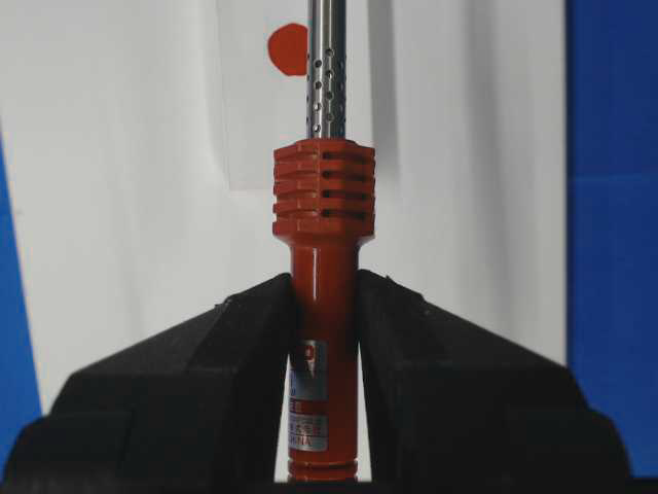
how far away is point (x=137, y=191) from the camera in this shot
27.3 centimetres.
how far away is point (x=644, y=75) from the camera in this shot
28.3 centimetres.
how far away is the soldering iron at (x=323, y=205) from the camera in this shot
14.8 centimetres.
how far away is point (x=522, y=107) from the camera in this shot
28.0 centimetres.
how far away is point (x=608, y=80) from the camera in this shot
28.2 centimetres.
